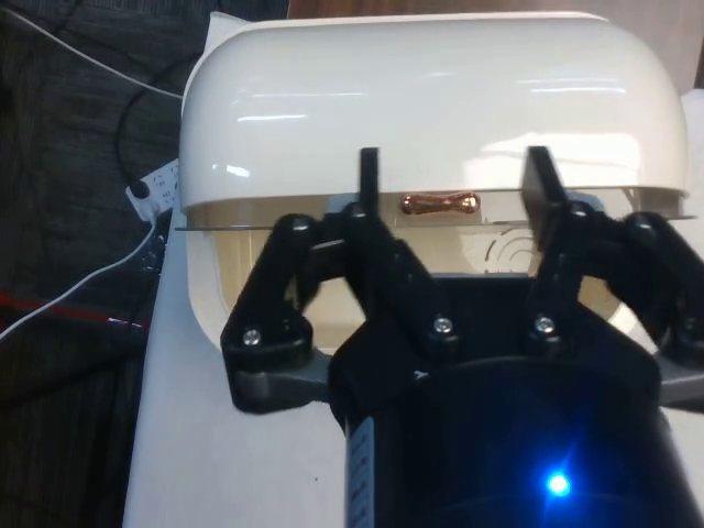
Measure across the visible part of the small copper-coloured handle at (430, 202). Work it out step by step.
True size: about 4.4 cm
Opposite edges: (400, 202), (480, 202)
Size in the image = 480 - 400 = 80 px
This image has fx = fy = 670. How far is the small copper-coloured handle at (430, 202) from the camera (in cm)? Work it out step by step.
Distance = focal length * true size / size in the image = 670 * 4.4 / 80 = 36.9 cm
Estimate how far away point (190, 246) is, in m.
0.509
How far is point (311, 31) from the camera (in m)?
0.422
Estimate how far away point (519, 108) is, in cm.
38.9
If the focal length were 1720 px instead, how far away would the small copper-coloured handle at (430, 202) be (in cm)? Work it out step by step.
Distance = focal length * true size / size in the image = 1720 * 4.4 / 80 = 94.6 cm
